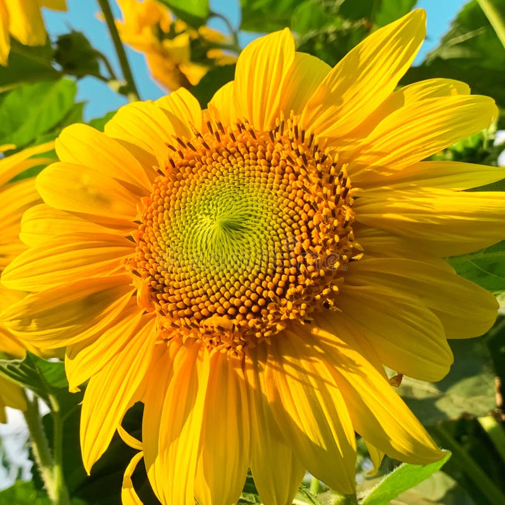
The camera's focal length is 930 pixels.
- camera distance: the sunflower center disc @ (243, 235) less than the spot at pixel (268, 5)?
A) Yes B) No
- A
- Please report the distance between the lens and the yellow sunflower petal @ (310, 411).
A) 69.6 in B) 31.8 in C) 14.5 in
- C
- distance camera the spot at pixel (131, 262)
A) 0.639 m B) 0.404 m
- B
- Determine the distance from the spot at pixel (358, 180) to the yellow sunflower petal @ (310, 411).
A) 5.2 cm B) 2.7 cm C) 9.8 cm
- C
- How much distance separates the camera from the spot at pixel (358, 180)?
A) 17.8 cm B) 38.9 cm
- B
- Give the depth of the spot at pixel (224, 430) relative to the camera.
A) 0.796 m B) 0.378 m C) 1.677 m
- B
